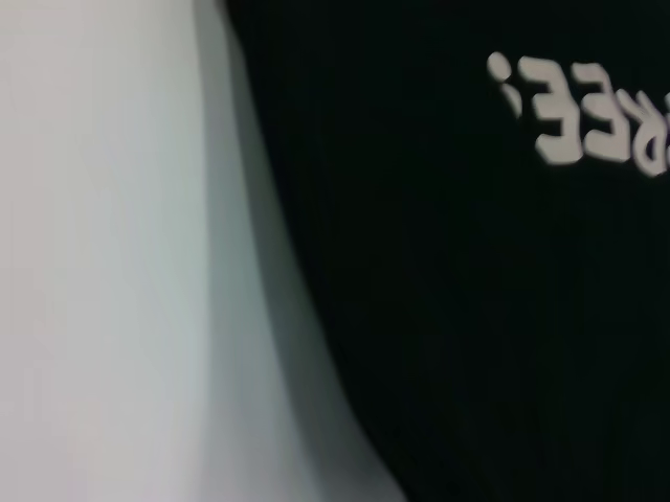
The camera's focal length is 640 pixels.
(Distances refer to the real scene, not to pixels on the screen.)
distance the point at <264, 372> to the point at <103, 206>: 0.069 meters
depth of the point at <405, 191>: 0.236 meters
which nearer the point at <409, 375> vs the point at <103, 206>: The point at <103, 206>
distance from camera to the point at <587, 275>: 0.291 meters
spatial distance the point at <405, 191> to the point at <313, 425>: 0.091 meters
